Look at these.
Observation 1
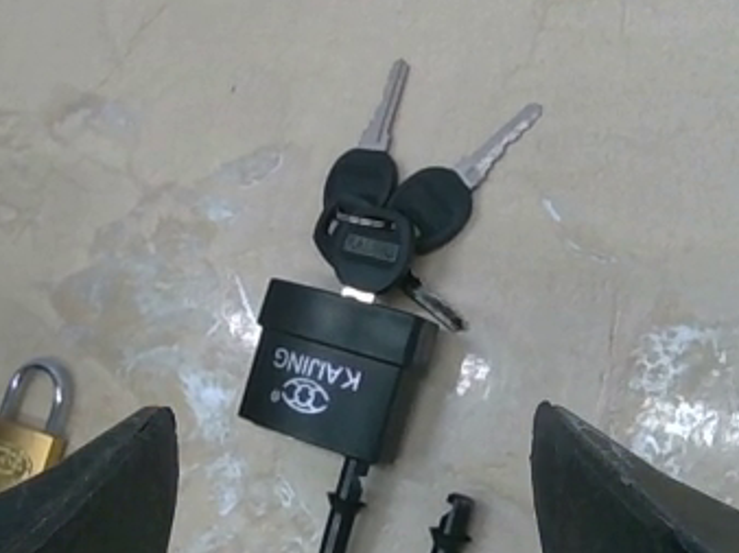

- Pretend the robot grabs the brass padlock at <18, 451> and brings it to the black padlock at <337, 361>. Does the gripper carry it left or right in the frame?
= right
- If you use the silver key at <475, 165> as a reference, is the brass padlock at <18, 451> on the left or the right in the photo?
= left
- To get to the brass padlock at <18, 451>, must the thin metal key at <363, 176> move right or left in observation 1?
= left
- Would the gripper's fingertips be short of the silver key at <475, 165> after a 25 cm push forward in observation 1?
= no
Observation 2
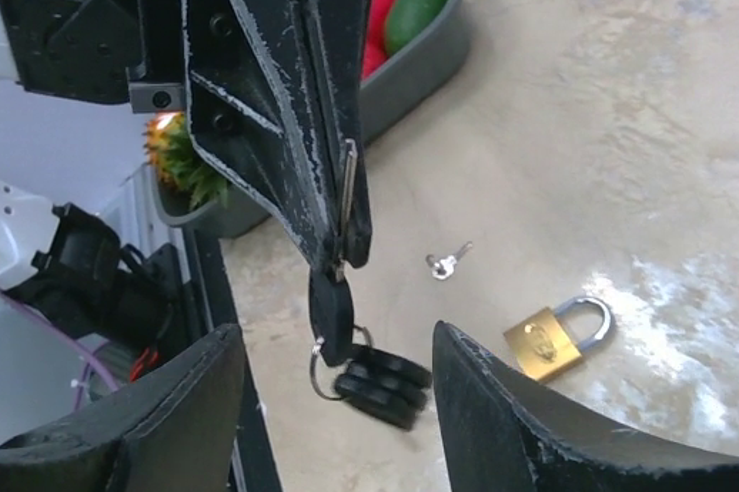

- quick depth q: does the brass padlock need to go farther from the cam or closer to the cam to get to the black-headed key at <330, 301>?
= closer
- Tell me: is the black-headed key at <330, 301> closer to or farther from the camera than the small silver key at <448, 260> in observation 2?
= closer
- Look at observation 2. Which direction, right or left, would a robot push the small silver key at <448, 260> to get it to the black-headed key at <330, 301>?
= left
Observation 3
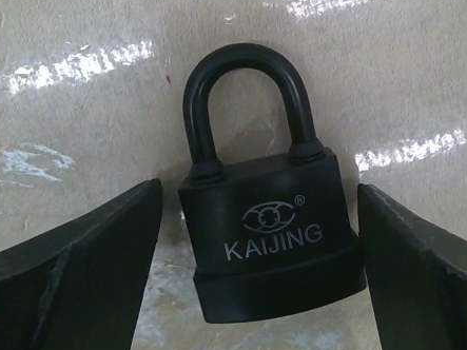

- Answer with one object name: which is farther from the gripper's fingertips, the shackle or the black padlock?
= shackle
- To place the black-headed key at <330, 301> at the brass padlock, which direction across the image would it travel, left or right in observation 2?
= right
